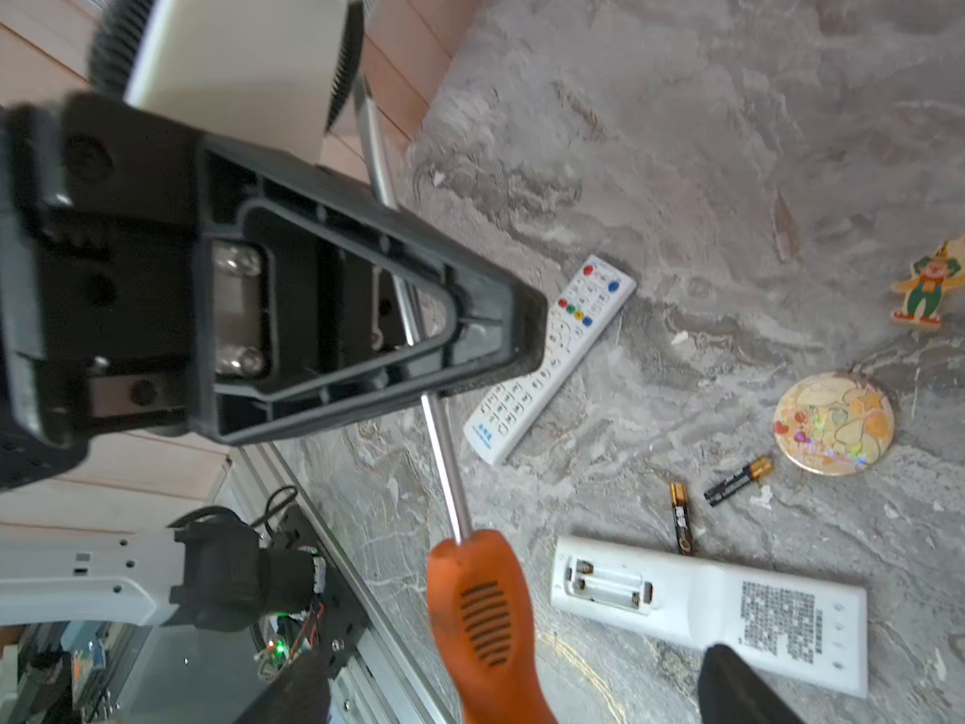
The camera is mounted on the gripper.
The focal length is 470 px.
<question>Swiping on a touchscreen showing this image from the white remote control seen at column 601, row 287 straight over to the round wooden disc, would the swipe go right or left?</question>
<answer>right</answer>
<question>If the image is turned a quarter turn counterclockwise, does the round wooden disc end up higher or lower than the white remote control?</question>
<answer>higher</answer>
